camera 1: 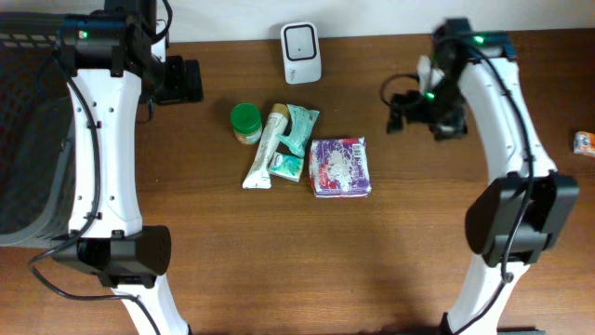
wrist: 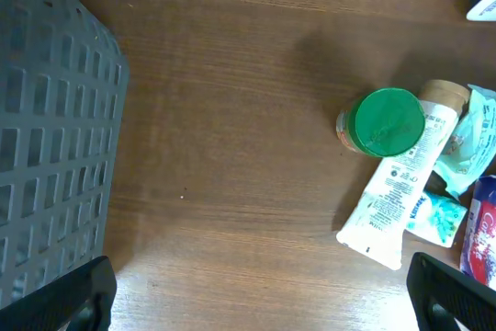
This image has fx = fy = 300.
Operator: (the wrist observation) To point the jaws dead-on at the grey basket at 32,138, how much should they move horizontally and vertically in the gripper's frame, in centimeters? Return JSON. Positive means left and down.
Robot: {"left_cm": 15.6, "down_cm": -0.1}
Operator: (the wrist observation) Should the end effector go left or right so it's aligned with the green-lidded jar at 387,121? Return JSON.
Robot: {"result": "right"}
